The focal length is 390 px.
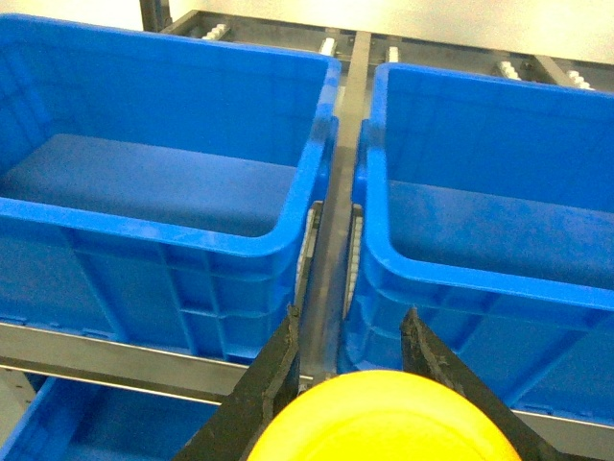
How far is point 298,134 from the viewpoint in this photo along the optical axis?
502 millimetres

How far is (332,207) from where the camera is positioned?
47.1 centimetres

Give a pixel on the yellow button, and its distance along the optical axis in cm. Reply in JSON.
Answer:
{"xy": [384, 423], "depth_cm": 6.7}

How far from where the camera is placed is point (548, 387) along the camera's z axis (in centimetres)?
29.4

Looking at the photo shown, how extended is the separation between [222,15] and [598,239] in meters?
0.96

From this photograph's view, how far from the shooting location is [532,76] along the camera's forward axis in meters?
0.92

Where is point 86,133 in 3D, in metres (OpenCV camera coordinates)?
(-0.324, -0.158, 0.553)

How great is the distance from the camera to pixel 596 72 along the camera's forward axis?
0.95 meters

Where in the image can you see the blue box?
[164,226]

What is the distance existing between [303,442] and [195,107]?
0.51m

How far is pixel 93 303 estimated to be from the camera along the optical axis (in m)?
0.29

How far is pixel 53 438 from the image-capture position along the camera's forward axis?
684 millimetres

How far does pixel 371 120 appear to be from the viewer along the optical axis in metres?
0.35

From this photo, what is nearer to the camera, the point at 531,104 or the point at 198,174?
the point at 531,104

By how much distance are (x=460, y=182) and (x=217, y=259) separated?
404mm

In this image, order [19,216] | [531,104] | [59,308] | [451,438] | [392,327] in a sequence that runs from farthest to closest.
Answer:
[531,104], [59,308], [392,327], [19,216], [451,438]

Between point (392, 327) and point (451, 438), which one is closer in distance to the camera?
point (451, 438)

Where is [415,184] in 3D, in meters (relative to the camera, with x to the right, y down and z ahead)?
(0.142, -0.080, 0.536)

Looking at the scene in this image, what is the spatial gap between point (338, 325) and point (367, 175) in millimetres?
146
